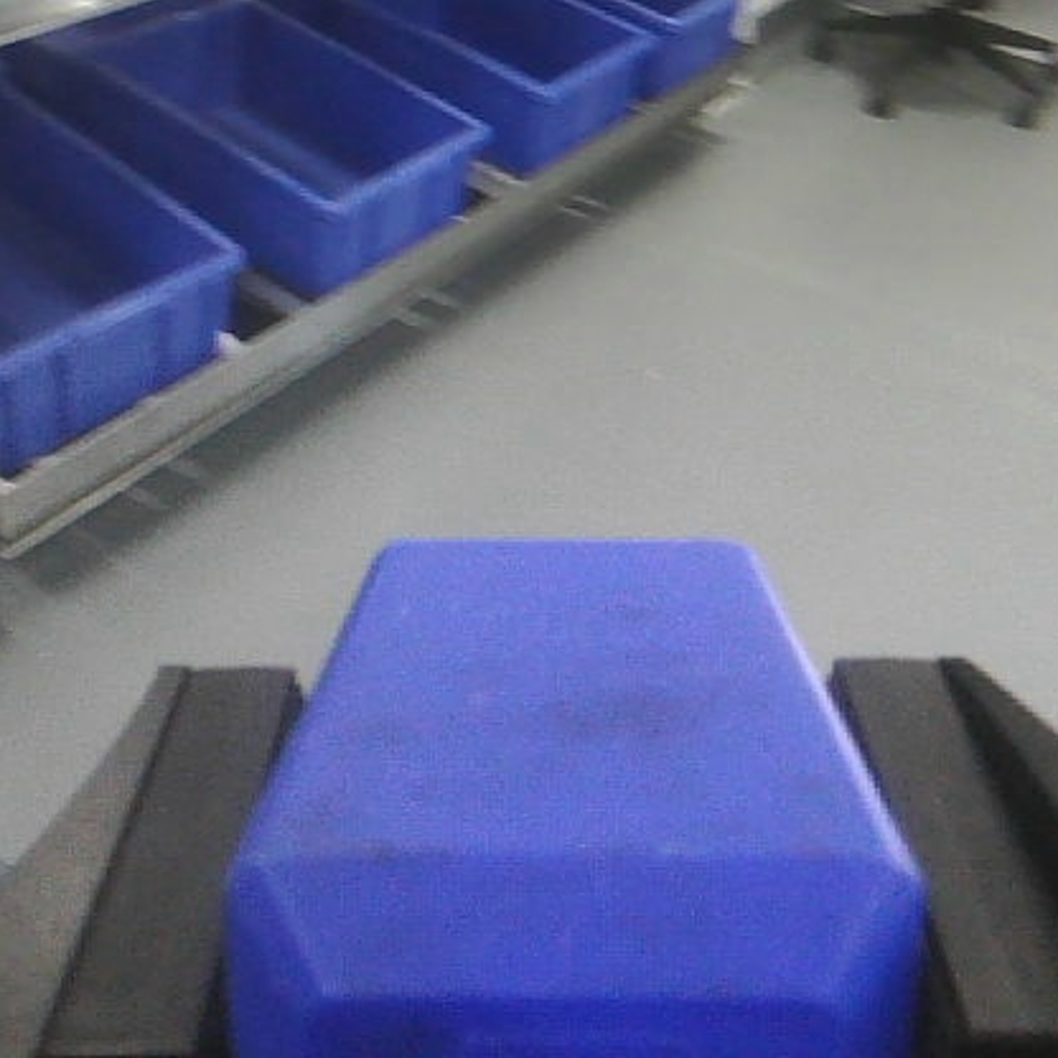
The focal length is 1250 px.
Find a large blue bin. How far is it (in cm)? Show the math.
Pixel: (573, 817)
Opposite edges: (263, 799), (878, 799)
Size in pixels = 878 - 263 = 615 px
True size ≈ 4.2 cm
Depth = focal length * true size / size in pixels = 1250 * 4.2 / 615 = 8.5 cm
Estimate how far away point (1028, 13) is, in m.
3.19
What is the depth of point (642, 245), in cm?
230.7
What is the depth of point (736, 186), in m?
2.53
